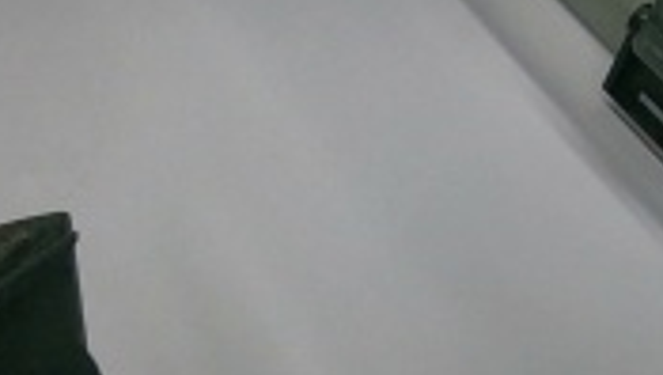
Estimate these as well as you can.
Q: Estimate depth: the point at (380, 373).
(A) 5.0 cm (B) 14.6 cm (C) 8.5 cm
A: (B) 14.6 cm
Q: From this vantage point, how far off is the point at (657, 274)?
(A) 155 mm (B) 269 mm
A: (A) 155 mm
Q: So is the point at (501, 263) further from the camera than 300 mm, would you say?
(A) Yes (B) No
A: (B) No
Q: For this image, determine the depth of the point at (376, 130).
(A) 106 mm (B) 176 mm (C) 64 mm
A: (B) 176 mm
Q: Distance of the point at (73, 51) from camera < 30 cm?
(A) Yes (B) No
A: (A) Yes
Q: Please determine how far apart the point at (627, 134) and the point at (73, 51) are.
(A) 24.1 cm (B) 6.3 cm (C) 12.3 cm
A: (C) 12.3 cm
